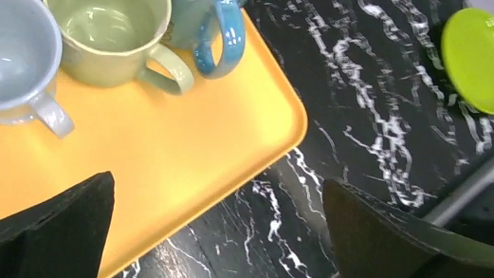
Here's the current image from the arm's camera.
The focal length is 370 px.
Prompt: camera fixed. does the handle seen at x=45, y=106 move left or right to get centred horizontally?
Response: Right

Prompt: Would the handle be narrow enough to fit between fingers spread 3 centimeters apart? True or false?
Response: True

